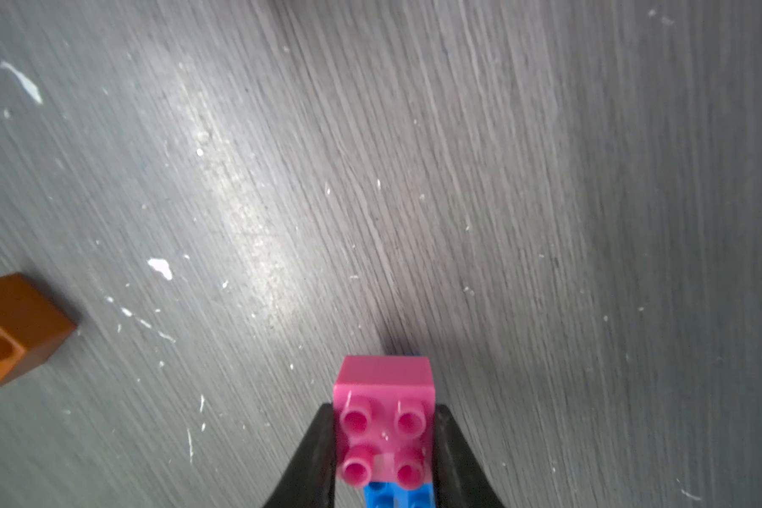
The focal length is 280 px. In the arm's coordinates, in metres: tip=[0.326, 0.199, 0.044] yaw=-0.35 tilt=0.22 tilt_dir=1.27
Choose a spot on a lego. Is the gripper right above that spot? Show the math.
Lego: pixel (385, 387)
Where the gripper would land: (396, 417)
Offset right in the image ≈ -0.003 m
Offset up in the image ≈ 0.015 m
Image right, in the arm's axes = (cos(yaw), sin(yaw)) = (cos(-0.35), sin(-0.35)) = (0.939, -0.343)
Image up, in the arm's axes = (-sin(yaw), cos(yaw)) = (0.343, 0.939)
Move = offset right · image right + offset up · image up = -0.003 · (0.939, -0.343) + 0.015 · (0.343, 0.939) = (0.002, 0.015) m
New position = tip + move = (0.326, 0.199) + (0.002, 0.015) = (0.328, 0.214) m
Length of the move = √(0.002² + 0.015²) = 0.015 m
Lined up (within 0.02 m)? 0.015 < 0.02, so yes
